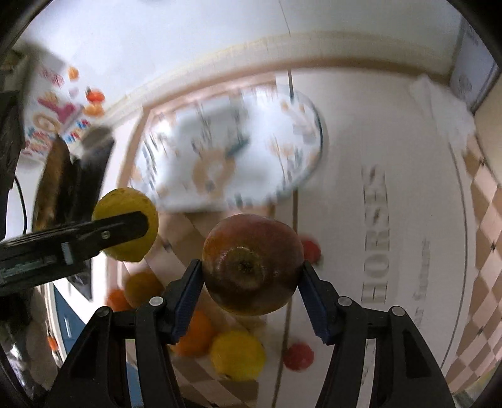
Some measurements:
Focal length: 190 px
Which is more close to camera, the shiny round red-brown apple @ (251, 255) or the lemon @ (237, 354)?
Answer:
shiny round red-brown apple
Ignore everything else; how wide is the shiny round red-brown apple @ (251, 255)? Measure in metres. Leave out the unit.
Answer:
0.054
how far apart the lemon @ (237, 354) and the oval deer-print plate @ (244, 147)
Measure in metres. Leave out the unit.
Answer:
0.217
